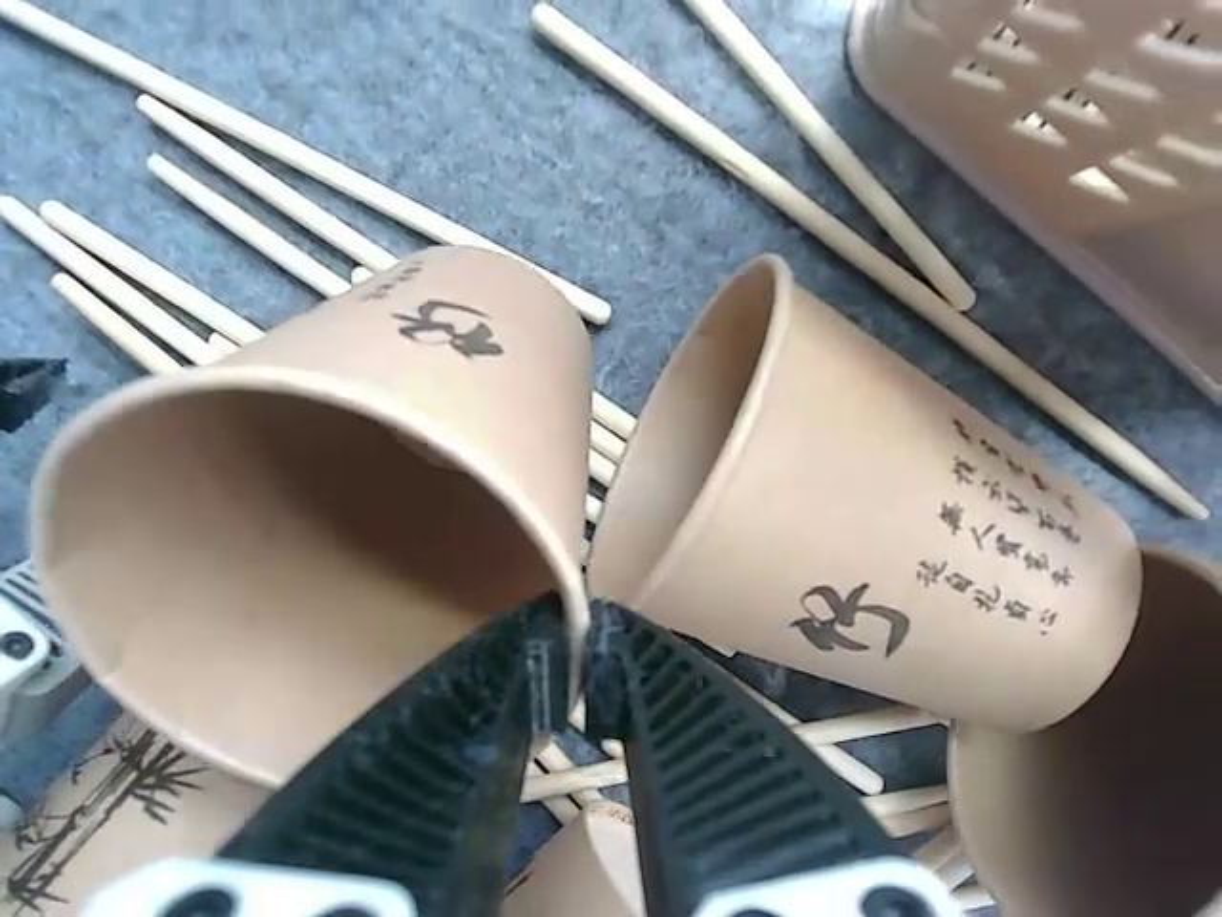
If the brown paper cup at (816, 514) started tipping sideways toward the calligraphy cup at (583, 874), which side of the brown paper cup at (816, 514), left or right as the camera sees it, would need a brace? left
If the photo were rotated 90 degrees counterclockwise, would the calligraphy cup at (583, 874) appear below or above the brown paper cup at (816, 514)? below
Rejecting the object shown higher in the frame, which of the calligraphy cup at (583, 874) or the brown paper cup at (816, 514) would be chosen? the calligraphy cup
